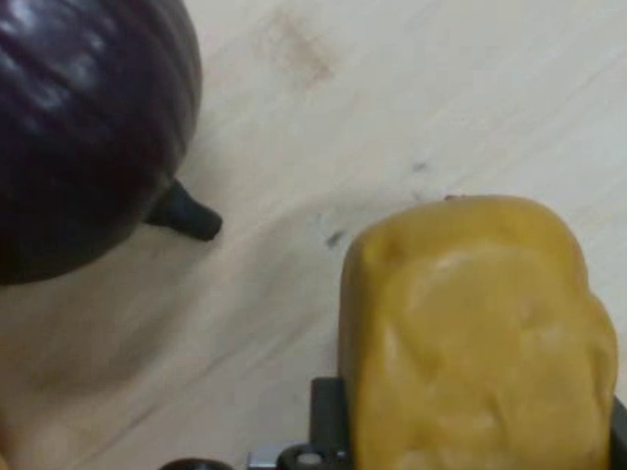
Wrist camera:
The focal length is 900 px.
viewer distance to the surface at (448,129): 23.5 cm
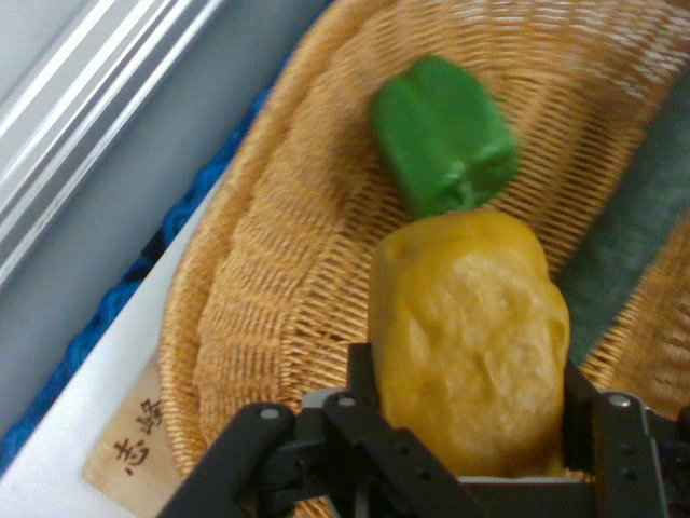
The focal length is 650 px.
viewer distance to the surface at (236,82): 66.1 cm
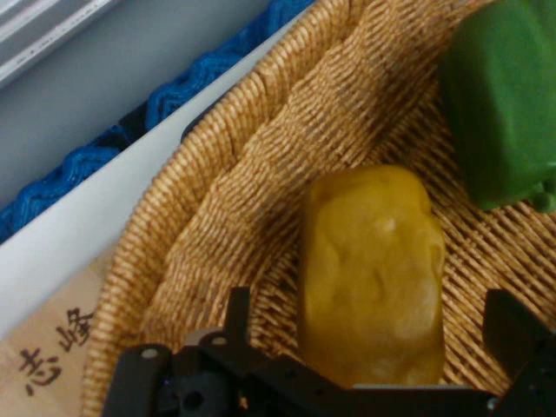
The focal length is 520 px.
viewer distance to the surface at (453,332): 22.7 cm
